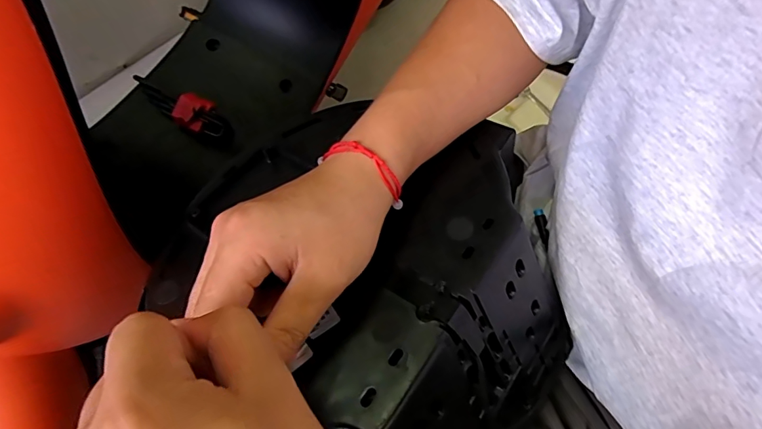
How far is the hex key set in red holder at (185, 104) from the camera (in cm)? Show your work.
Edges: (132, 78), (225, 119)
Physical span ~ 16.0 cm
Span in pixels = sqrt((225 - 132)**2 + (119 - 78)**2) = 102 px
Focal length ~ 450 px
Distance = focal length * physical span / span in pixels = 450 * 16.0 / 102 = 70.6 cm
